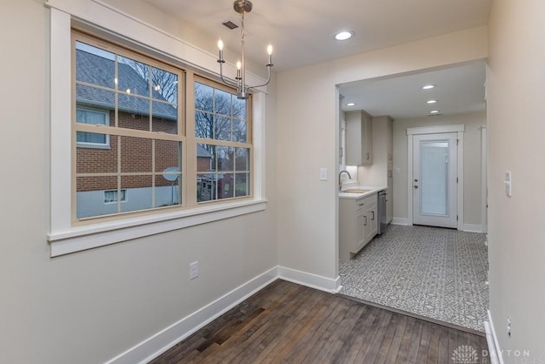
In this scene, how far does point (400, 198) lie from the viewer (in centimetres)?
617

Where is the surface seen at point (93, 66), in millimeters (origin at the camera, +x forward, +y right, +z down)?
(1650, -1116, -717)

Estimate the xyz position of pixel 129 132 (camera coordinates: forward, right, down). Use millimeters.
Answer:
(1798, -974, -332)

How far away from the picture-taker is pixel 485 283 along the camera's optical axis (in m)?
2.98

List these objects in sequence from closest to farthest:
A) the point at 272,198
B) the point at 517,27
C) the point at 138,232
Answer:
the point at 517,27, the point at 138,232, the point at 272,198

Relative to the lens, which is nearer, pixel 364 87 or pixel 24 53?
pixel 24 53

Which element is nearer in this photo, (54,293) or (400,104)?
(54,293)

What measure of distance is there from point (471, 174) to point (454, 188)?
1.34ft

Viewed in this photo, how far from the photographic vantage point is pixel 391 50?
2463mm

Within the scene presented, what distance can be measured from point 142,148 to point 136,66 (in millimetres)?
582

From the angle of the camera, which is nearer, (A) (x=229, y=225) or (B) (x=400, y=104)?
(A) (x=229, y=225)

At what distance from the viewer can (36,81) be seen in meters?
1.34

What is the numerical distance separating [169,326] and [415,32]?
302 centimetres

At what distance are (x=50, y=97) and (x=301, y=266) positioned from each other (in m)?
2.64

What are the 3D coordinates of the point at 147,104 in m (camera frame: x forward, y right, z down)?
(1.94, -0.92, -0.56)

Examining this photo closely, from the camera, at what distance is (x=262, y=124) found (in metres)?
2.90

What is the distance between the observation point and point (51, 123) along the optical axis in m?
1.38

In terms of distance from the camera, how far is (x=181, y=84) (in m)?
2.16

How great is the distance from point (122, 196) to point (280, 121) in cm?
193

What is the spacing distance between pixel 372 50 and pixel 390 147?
3949mm

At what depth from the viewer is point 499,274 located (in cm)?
174

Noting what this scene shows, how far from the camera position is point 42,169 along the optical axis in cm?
136

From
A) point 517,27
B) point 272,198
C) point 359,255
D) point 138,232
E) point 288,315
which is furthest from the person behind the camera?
point 359,255
